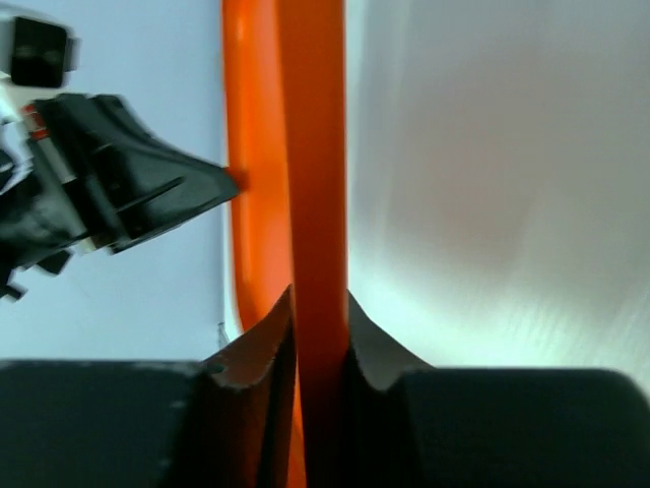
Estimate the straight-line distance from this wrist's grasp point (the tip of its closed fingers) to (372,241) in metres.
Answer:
0.13

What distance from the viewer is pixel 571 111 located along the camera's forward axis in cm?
14.9

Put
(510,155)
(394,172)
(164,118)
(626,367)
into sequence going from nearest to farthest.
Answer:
(626,367) → (510,155) → (394,172) → (164,118)

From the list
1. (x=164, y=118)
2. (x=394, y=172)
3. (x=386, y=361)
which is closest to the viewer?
(x=386, y=361)

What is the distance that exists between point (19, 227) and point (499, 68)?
29.5 centimetres

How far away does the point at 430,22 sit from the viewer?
0.658 feet

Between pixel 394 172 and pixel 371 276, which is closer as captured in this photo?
pixel 394 172

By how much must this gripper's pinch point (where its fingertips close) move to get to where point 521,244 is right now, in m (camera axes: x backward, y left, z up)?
(-0.026, -0.089, 0.018)

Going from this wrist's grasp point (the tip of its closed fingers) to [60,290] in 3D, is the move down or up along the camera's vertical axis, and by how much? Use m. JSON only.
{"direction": "down", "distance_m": 0.054}

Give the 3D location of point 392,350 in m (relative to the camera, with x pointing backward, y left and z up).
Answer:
(-0.086, -0.014, -0.023)

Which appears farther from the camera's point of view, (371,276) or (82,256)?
(82,256)

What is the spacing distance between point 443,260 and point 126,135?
0.21m

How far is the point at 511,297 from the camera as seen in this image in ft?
0.60

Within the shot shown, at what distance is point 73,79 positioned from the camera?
492 mm

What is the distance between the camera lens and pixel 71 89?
19.53 inches

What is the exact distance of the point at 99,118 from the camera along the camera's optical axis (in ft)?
0.83

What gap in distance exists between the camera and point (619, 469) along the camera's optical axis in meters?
0.03

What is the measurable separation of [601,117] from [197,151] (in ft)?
1.86

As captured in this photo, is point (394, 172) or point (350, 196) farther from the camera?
point (350, 196)

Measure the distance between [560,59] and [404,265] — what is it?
135mm

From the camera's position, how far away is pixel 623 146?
13.6cm

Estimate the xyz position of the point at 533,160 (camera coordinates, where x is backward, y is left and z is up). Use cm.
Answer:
(-16.5, -8.6, 3.5)

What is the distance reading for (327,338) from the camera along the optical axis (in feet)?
0.25

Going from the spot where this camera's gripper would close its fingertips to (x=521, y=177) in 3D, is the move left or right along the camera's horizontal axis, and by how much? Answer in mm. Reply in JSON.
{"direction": "right", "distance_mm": 87}

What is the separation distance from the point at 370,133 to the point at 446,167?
0.224 ft

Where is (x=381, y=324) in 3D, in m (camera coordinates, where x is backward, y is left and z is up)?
(-0.279, -0.039, -0.057)

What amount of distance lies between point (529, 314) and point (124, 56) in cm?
55.3
